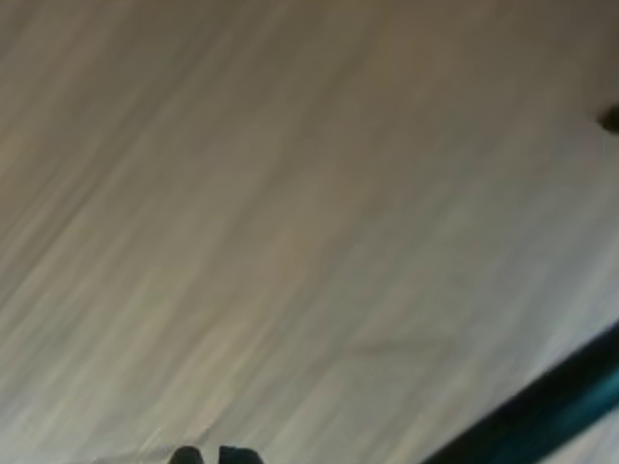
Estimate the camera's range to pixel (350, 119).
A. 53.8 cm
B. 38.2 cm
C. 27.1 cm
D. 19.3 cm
B. 38.2 cm

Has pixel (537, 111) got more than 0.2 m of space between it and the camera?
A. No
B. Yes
B. Yes

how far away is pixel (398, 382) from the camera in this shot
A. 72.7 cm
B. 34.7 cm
B. 34.7 cm

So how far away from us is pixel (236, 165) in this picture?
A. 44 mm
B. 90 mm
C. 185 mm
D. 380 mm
D. 380 mm

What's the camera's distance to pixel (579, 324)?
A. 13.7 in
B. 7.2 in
A. 13.7 in

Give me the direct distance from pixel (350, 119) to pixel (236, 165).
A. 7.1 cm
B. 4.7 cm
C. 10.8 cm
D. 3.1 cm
A. 7.1 cm

